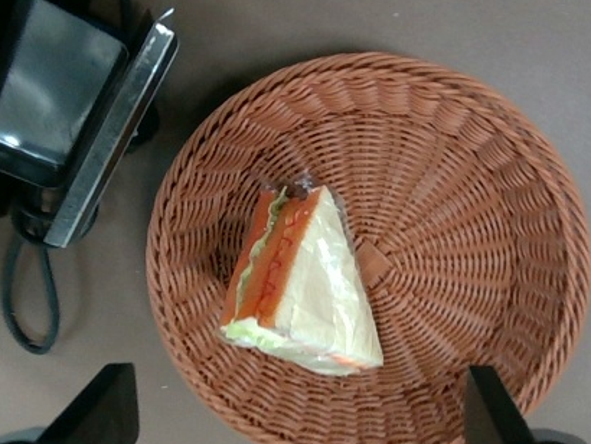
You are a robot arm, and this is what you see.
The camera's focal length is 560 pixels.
In this picture, the round wicker basket seen at column 487, row 218 is positioned, with respect to the sandwich, to the right.
The vertical direction in the picture that takes the round wicker basket seen at column 487, row 218 to the sandwich is down.
